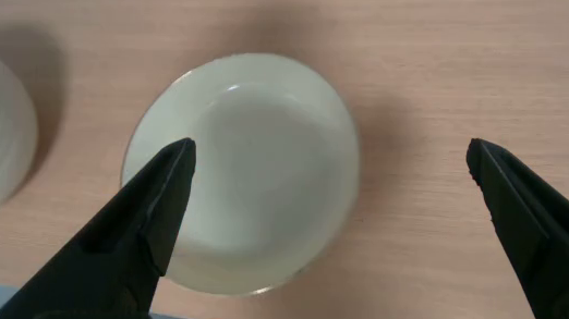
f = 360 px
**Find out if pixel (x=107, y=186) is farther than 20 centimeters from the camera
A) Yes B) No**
A

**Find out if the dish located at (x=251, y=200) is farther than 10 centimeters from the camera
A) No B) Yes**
B

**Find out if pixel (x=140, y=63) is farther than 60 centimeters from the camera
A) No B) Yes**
A

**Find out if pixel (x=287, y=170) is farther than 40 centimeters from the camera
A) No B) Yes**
A

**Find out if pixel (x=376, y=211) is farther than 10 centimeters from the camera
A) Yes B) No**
A

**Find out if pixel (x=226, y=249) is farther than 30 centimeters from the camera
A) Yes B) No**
B

